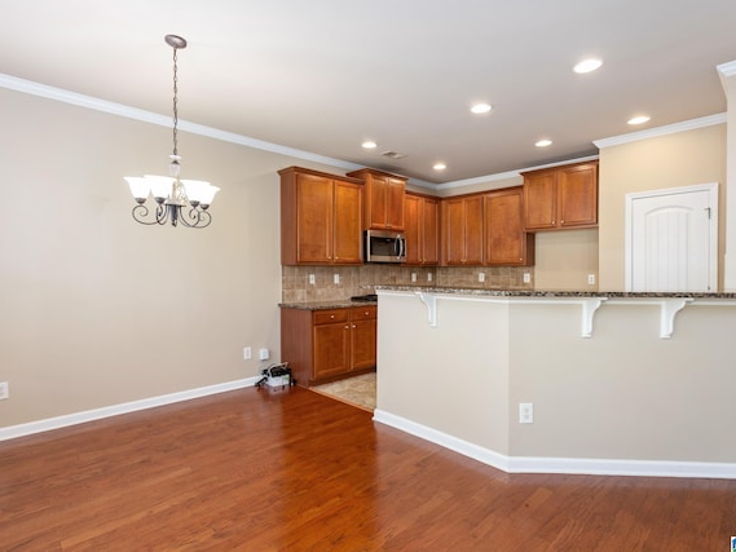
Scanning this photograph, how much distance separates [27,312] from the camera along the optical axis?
3.01m

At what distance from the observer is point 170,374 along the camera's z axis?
149 inches

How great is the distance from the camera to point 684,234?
12.6ft

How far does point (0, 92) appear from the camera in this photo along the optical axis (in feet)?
9.50

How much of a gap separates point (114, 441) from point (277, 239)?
254 centimetres

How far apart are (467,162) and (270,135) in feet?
8.59

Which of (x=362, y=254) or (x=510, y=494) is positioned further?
(x=362, y=254)

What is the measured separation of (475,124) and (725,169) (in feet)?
7.40

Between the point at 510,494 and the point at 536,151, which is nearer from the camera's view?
the point at 510,494

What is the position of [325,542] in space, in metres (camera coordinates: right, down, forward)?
(-0.21, 1.28, 1.88)

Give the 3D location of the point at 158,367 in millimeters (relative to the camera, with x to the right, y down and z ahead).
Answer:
(-2013, 880, 3705)

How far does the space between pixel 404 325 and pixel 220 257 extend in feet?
7.03

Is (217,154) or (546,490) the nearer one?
(546,490)

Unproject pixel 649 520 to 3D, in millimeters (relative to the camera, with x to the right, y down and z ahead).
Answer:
(1457, 1265, 2073)

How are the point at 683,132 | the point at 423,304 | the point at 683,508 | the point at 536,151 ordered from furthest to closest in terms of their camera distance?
the point at 536,151 → the point at 683,132 → the point at 423,304 → the point at 683,508

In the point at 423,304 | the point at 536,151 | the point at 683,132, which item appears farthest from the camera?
the point at 536,151

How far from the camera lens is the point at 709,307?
2478mm

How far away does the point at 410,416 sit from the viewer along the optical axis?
10.4 feet

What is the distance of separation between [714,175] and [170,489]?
5.06 metres

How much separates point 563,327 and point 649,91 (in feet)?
6.98

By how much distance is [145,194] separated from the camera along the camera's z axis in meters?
2.41

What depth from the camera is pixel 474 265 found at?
20.3 ft

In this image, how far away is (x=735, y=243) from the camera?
8.99 feet
